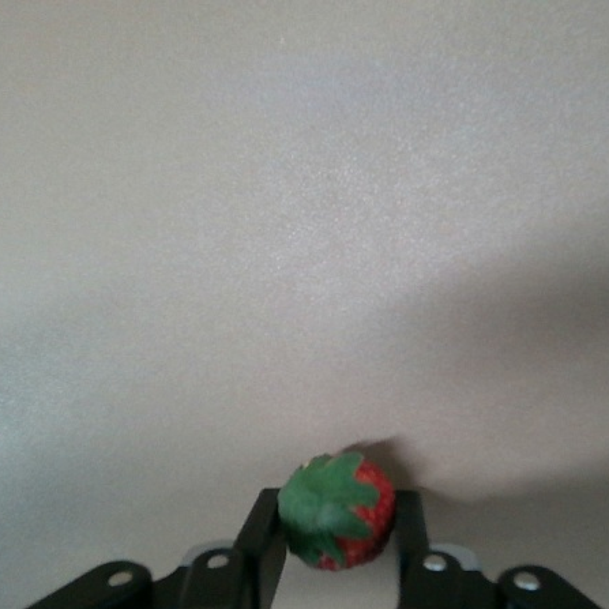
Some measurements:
The estimated width of the strawberry is 3 centimetres.
The z-distance from the camera to the strawberry is 13 centimetres.
